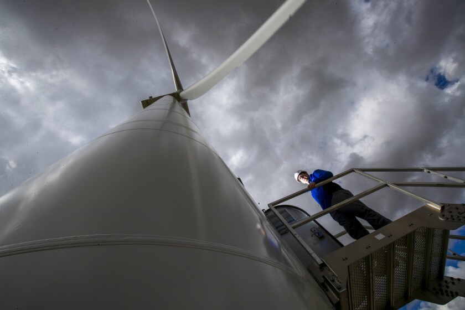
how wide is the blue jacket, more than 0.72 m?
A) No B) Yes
A
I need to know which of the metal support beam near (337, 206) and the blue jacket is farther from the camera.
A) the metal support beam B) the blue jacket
B
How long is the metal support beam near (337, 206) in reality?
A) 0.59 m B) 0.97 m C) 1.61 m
B
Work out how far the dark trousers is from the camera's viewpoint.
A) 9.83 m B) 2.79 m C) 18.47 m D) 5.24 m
B
